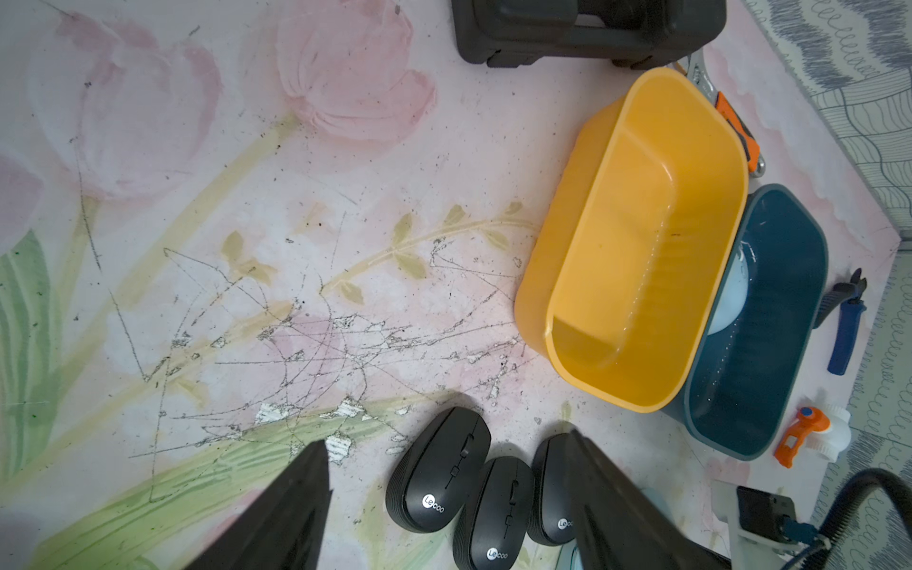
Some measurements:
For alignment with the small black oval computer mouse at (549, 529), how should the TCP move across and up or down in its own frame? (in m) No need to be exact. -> right 0.09 m, then down 0.23 m
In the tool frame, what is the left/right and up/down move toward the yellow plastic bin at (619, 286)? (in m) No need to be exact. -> right 0.17 m, then down 0.07 m
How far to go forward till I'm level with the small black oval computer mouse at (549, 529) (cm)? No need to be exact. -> 10 cm
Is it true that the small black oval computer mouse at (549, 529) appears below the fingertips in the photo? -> yes
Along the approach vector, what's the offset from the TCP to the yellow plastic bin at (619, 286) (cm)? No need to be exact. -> 23 cm
